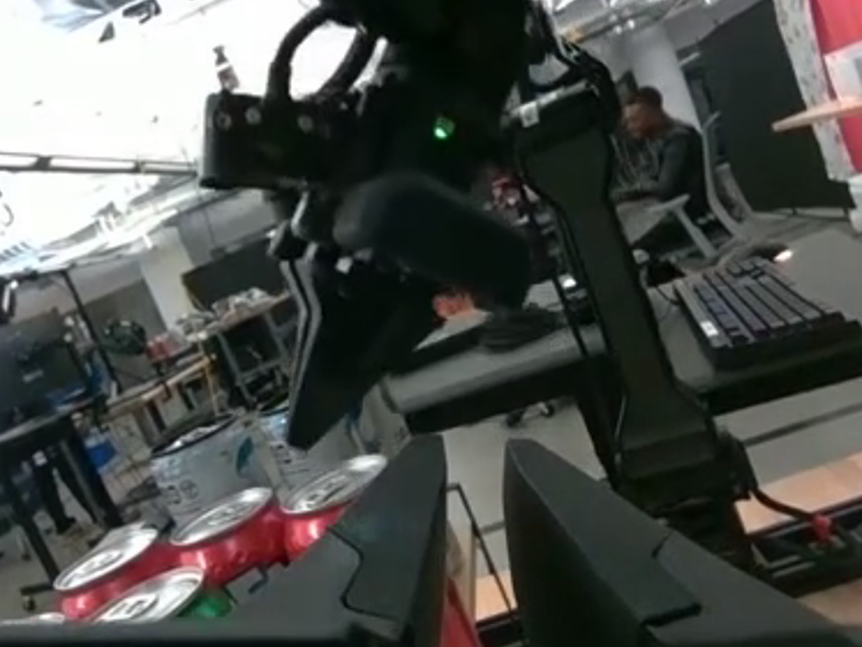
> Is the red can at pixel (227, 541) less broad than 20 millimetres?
No
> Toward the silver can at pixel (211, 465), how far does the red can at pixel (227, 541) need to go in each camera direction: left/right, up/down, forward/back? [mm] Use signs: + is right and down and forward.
(-22, -26, 57)
